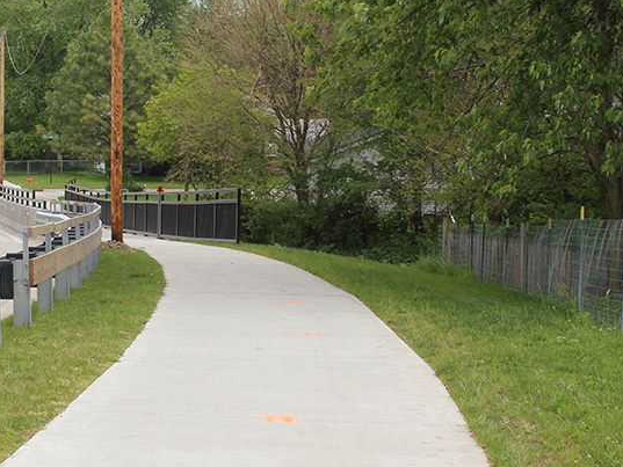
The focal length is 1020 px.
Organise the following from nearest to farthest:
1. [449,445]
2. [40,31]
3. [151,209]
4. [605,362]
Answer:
[449,445] < [605,362] < [151,209] < [40,31]

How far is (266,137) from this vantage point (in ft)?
118

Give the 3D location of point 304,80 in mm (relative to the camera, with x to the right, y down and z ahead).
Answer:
(-229, -4790, 32133)

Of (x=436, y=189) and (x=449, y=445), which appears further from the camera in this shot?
(x=436, y=189)

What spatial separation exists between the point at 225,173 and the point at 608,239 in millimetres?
25642

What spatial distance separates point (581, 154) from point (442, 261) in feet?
22.3

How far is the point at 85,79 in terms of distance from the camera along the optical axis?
72565 mm

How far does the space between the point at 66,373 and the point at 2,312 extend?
5392mm

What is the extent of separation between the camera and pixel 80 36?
73283 mm

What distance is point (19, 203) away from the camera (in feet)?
131

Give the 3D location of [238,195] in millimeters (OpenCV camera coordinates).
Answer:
(-2412, -1261, 33600)

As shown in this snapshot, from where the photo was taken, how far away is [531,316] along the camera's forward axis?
44.0 ft

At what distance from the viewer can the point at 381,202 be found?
3718 cm

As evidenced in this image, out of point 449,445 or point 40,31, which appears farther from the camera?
point 40,31

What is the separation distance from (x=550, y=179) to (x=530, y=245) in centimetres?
428

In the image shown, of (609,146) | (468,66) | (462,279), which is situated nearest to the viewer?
(609,146)

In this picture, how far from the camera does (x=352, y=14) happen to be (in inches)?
694

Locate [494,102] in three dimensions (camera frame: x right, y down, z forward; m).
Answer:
(3.28, -2.36, 18.69)

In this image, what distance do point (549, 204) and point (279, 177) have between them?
1437 centimetres

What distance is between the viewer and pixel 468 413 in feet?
25.9

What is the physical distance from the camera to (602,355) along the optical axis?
33.0ft

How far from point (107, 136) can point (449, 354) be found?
212 ft

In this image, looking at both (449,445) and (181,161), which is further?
(181,161)
